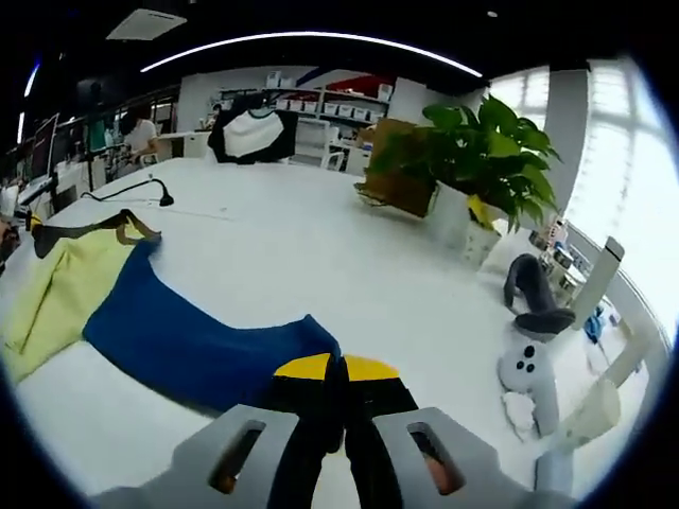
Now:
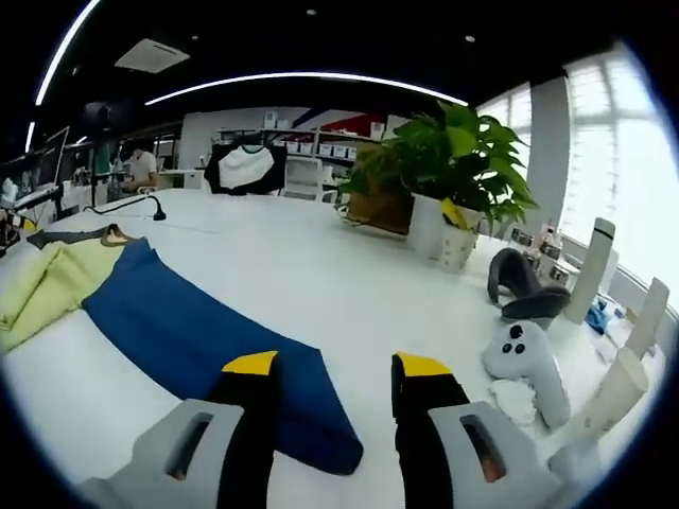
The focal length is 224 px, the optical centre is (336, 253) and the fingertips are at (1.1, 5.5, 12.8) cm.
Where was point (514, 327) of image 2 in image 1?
[528, 346]
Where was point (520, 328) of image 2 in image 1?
[533, 348]
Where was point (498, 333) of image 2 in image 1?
[512, 344]
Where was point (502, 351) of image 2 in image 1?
[516, 367]
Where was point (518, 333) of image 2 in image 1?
[530, 353]
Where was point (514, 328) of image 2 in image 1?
[528, 347]
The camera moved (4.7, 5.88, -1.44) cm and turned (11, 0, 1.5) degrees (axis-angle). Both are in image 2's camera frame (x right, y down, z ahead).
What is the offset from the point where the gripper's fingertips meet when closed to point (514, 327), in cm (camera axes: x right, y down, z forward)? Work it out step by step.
Same point in image 1: (528, 346)
Lens distortion: too large to triangulate
Depth: about 16.1 cm
Right of the camera: about 17.5 cm
Down from the camera: about 7.3 cm
Offset = (right, down, depth) - fingertips = (17.5, 7.3, 16.1) - (1.1, 5.5, 12.8) = (16.4, 1.8, 3.3) cm
Would the fingertips close on that exact spot? no
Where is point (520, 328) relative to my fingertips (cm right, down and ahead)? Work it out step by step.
Same point in image 1: (533, 348)
Lens distortion: too large to triangulate
Depth: about 15.4 cm
Right of the camera: about 17.8 cm
Down from the camera: about 7.2 cm
Offset = (right, down, depth) - fingertips = (17.8, 7.2, 15.4) - (1.1, 5.5, 12.8) = (16.7, 1.7, 2.6) cm
Would the fingertips close on that exact spot? no
